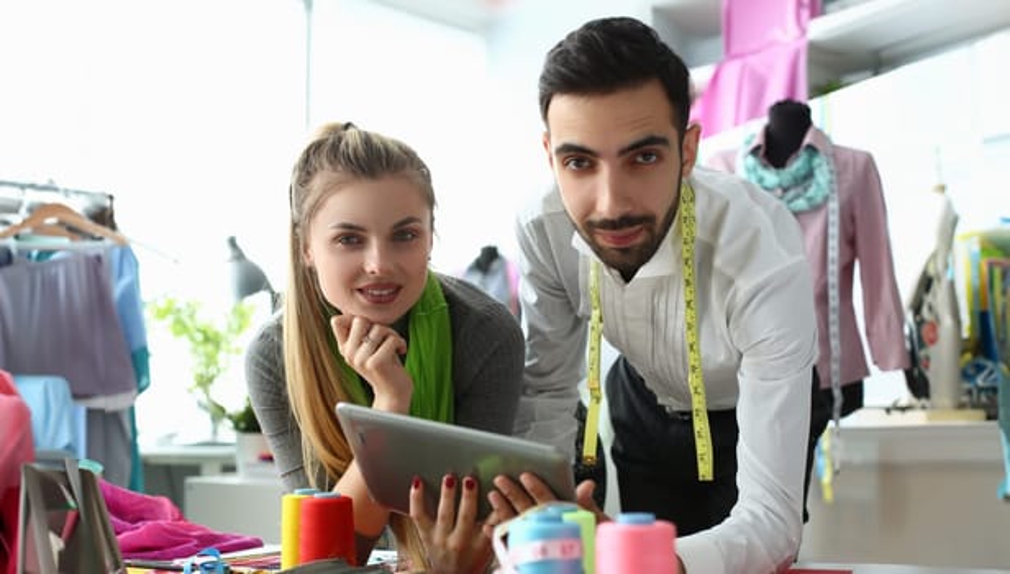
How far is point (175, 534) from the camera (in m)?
1.741
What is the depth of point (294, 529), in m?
1.311
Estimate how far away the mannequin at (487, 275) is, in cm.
447.3
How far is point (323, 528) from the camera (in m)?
1.295
